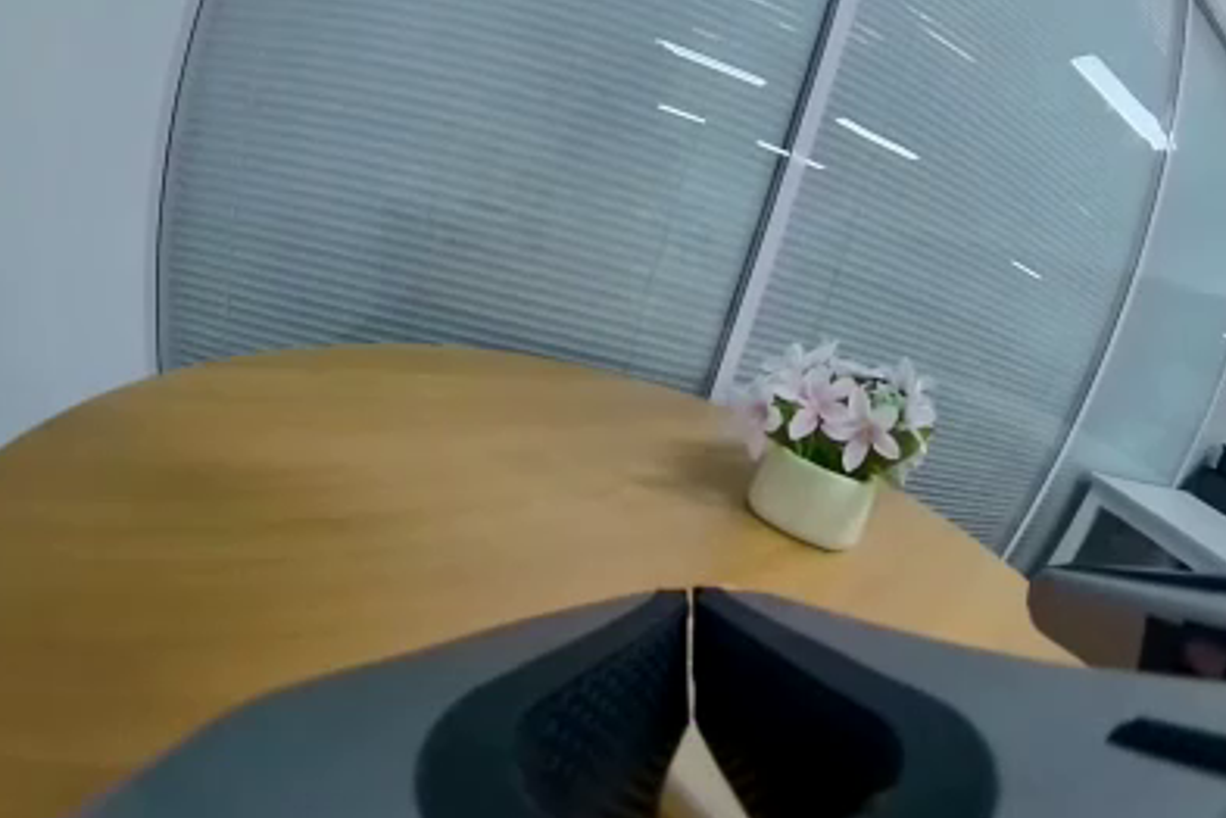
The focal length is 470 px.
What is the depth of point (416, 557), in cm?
26.4
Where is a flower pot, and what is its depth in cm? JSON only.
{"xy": [815, 504], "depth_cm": 42.4}
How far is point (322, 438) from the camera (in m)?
0.334
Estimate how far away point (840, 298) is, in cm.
84.1
